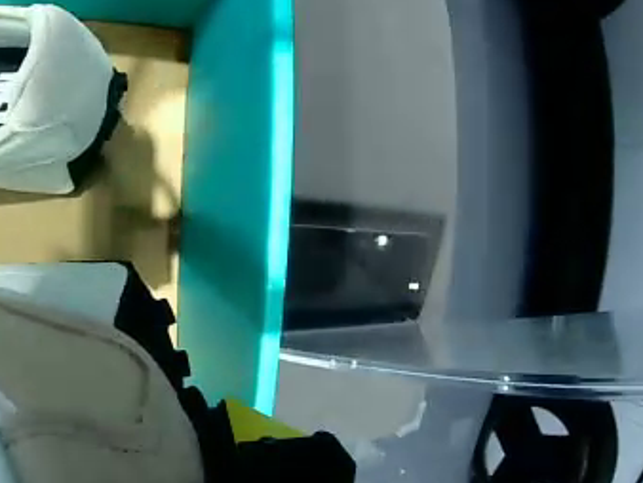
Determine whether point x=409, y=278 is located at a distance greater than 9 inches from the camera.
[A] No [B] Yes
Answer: [B]
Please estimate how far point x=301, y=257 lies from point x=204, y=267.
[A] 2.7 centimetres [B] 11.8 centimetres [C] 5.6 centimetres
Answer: [B]
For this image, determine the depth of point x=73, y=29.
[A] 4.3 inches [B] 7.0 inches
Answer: [A]
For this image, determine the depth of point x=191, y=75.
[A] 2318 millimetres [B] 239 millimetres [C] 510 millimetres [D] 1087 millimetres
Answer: [B]
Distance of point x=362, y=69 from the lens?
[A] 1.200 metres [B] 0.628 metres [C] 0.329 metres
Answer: [C]
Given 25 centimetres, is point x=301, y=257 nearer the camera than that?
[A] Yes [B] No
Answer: [B]
